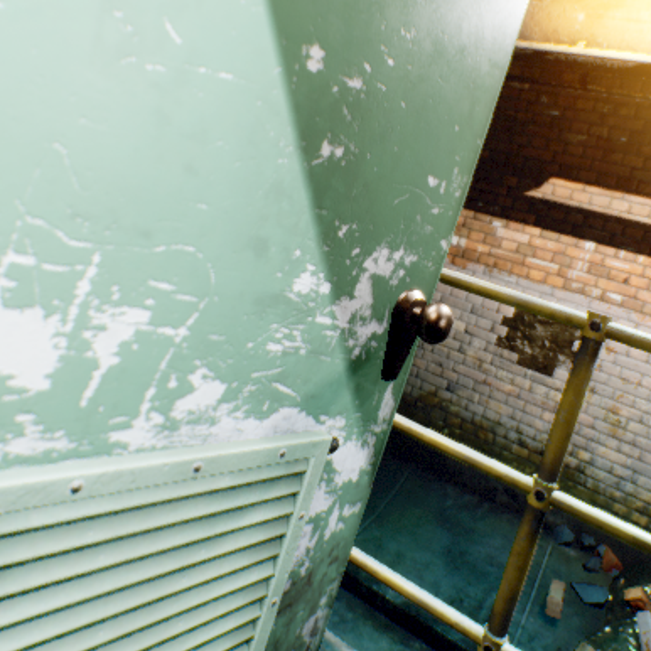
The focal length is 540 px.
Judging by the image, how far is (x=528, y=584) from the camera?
13.2ft

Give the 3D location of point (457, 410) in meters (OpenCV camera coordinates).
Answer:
(1.22, 0.74, 4.93)

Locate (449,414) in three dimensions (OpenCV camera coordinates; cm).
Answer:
(115, 78, 497)

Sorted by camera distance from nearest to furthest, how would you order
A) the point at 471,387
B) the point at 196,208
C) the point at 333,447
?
the point at 196,208, the point at 333,447, the point at 471,387

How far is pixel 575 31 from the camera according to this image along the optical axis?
2649 mm

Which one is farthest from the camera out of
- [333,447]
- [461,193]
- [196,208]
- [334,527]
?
[334,527]

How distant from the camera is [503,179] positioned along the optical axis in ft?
15.0

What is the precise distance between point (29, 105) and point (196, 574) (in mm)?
733

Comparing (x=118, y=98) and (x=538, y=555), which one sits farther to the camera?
(x=538, y=555)

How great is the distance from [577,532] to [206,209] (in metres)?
4.55

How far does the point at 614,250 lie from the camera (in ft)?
13.7

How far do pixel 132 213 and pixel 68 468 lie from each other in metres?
0.32

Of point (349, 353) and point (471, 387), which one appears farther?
point (471, 387)

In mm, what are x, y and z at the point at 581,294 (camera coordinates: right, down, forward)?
(2150, -271, 4336)

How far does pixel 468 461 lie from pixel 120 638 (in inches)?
42.3

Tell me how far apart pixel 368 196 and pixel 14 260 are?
0.55 meters

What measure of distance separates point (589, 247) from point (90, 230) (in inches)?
175

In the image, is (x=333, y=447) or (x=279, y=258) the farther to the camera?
(x=333, y=447)

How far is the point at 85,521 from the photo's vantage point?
77 cm

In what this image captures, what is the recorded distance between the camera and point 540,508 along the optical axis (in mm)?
1545

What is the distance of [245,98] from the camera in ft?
2.31

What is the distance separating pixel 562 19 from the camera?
2.67 metres

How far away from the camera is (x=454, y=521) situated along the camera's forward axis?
448 centimetres
